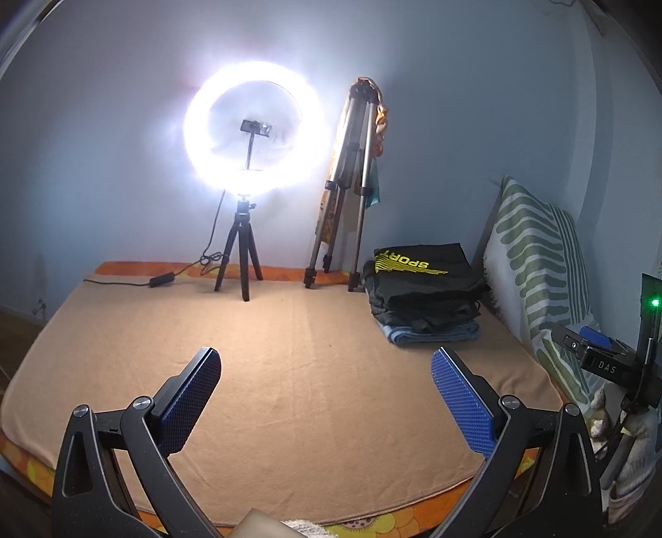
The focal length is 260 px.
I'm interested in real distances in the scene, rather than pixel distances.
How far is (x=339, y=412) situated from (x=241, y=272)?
339 mm

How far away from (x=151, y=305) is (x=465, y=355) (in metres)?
0.69

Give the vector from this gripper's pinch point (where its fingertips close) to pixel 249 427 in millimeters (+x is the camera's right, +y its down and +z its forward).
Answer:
(-101, 164, 147)

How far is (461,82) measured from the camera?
0.50 m

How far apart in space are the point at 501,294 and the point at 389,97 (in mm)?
659

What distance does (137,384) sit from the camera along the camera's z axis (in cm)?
27.5

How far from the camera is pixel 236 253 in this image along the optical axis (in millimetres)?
653

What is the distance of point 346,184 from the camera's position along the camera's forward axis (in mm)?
542

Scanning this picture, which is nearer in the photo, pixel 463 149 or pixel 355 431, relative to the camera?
pixel 355 431

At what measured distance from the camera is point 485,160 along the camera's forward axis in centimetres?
63.9

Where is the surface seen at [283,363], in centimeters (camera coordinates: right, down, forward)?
(-7.3, 14.4, 39.5)

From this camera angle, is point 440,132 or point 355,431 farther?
point 440,132

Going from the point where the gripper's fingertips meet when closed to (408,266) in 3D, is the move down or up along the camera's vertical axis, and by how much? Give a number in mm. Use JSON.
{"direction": "up", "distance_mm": 57}

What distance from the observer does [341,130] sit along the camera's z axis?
1.584ft

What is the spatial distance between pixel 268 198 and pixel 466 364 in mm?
598

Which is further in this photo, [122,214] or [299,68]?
[122,214]

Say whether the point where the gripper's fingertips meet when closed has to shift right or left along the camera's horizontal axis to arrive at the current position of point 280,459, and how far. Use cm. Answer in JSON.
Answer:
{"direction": "left", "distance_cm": 5.7}

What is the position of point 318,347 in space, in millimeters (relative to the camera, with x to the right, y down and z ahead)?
(-16, 129, 445)

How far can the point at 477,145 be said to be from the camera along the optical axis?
61.0 cm

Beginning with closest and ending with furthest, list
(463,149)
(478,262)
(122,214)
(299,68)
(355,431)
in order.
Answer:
(355,431)
(299,68)
(122,214)
(463,149)
(478,262)

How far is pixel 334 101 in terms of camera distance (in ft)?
1.63

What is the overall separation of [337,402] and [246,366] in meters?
0.15

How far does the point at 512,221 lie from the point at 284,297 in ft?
2.41

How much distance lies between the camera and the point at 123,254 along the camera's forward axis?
22.39 inches

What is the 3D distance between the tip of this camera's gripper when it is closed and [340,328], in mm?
382

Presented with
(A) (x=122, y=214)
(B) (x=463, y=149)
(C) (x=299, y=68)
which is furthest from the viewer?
(B) (x=463, y=149)

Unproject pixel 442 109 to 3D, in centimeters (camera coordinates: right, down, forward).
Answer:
(32.3, -46.6, 54.2)
